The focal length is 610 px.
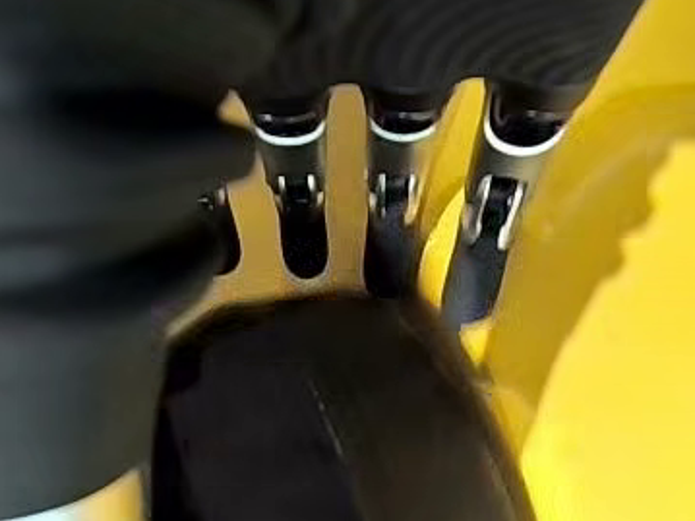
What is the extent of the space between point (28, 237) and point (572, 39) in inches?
2.67

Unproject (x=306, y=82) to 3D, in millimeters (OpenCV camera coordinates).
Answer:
(-5, -23, 85)

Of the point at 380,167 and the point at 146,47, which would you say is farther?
the point at 380,167

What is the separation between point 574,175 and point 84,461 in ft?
0.471

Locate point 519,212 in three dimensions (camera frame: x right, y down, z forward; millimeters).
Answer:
(39, -11, 140)

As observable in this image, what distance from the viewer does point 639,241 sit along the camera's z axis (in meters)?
0.159

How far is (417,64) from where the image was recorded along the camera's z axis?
82mm

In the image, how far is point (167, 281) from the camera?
0.060 meters

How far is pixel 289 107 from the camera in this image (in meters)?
0.130

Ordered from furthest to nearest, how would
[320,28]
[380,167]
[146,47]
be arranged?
[380,167] → [320,28] → [146,47]

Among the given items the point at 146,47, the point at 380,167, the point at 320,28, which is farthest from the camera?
the point at 380,167

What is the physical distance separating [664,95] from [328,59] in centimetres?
11.3

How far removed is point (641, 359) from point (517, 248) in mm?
45

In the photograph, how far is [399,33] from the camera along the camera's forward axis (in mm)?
76

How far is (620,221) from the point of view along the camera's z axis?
0.533 ft

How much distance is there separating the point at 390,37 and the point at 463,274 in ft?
0.275

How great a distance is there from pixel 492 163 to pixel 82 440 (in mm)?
94

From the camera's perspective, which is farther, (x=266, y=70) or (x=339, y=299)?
(x=339, y=299)

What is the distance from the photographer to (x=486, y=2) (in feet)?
0.239

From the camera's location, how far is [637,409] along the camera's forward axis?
0.517 feet

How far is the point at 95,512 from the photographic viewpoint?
0.070 metres

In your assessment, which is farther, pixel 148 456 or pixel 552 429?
pixel 552 429

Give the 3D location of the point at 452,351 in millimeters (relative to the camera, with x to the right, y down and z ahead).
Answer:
(26, 22, 149)
